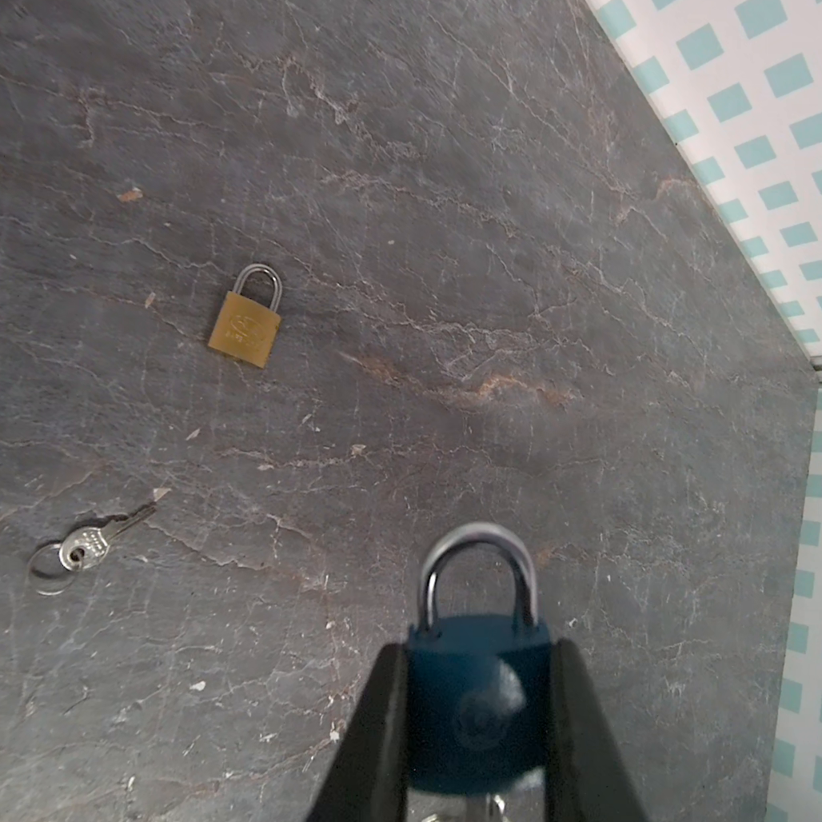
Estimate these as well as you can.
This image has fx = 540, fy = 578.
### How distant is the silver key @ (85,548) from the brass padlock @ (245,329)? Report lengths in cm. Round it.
They're about 10 cm apart.

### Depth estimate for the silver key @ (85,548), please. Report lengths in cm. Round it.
The depth is 20 cm.

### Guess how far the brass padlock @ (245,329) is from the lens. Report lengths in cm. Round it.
Around 23 cm.

